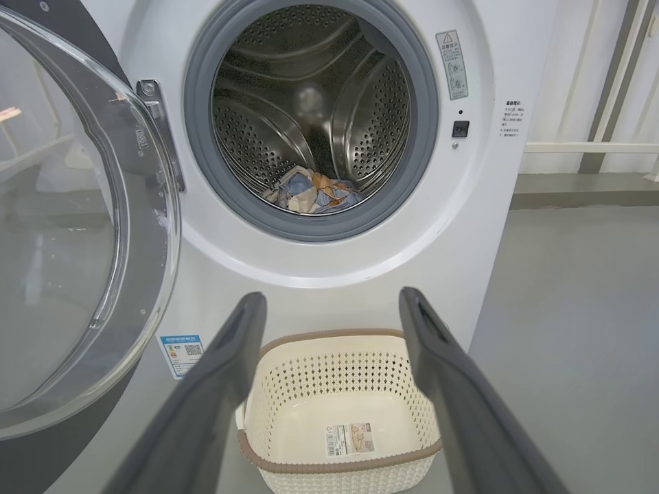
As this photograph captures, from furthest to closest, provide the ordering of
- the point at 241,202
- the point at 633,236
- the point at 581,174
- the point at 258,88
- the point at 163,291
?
the point at 581,174 > the point at 633,236 > the point at 258,88 > the point at 241,202 > the point at 163,291

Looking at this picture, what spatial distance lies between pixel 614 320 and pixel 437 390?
0.913m

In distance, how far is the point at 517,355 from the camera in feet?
2.153

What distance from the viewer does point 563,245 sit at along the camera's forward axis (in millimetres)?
1036

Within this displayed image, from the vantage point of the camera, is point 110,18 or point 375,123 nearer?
point 110,18

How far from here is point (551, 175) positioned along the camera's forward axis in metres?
1.469

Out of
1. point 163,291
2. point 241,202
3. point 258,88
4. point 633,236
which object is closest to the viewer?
point 163,291

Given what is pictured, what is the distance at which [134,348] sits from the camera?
255 millimetres

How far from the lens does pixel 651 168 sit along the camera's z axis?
1.371 m

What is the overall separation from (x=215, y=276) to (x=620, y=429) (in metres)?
0.684

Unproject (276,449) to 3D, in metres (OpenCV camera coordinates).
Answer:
(-0.080, 0.309, 0.513)

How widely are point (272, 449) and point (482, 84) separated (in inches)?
23.15

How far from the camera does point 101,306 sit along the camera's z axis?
1.002 ft

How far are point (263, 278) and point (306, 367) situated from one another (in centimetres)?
17.5

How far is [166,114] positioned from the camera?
392 mm

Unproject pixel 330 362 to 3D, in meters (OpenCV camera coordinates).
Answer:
(0.001, 0.196, 0.569)

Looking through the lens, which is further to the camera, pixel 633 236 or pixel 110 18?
pixel 633 236

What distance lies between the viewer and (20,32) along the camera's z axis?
197 mm

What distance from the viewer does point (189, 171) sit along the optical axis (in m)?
0.433

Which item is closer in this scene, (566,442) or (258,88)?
(566,442)

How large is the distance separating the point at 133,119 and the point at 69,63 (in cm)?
5.1

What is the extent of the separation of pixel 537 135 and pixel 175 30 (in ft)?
4.498

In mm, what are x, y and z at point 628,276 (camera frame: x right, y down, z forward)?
(820, 83, 874)
